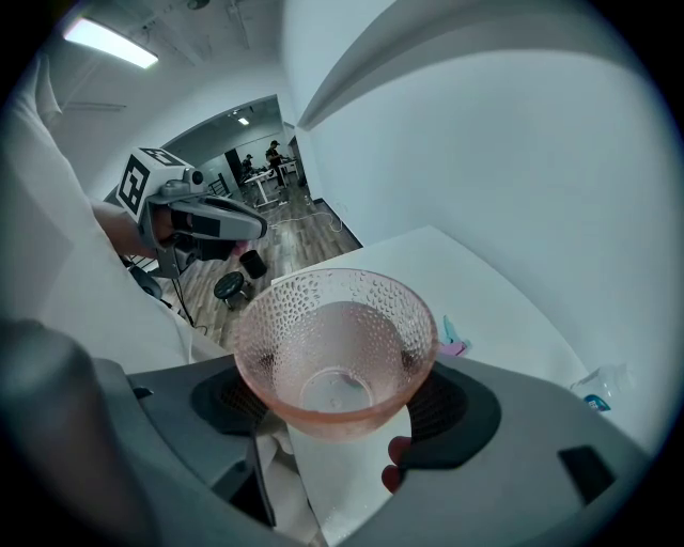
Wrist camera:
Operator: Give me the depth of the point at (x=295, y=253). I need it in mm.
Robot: Close to 1988 millimeters.
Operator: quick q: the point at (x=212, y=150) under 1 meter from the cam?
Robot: Nope.
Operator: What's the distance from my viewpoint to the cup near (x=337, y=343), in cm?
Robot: Around 9.6 centimeters.
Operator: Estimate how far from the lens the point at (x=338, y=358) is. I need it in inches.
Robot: Maybe 3.8 inches.
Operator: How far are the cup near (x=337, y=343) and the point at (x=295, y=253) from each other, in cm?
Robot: About 198.5 centimeters.
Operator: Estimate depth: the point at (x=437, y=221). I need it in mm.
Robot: That's 575 millimeters.
